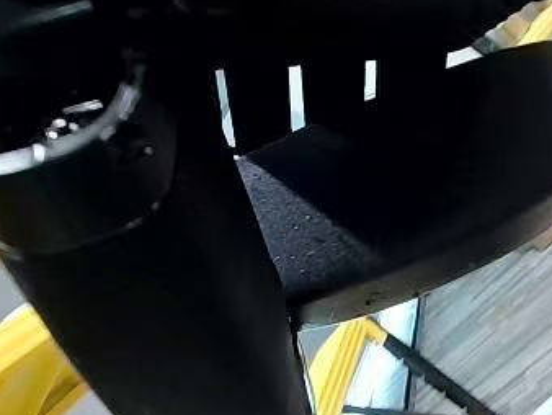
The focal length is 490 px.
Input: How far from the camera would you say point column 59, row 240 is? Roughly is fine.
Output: Measured from the camera, point column 59, row 240 is 6 centimetres away.
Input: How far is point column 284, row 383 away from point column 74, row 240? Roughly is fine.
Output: Between point column 284, row 383 and point column 74, row 240, the distance is 4 centimetres.
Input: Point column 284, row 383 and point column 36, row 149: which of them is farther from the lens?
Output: Comparing point column 284, row 383 with point column 36, row 149, the object at greater depth is point column 284, row 383.
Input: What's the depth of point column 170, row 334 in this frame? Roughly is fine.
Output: In this image, the depth of point column 170, row 334 is roughly 7 centimetres.
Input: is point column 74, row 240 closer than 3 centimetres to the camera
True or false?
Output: False.
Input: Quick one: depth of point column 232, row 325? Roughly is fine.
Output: Point column 232, row 325 lies at roughly 7 centimetres from the camera.
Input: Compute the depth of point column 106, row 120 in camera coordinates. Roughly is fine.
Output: The scene depth at point column 106, row 120 is 6 centimetres.
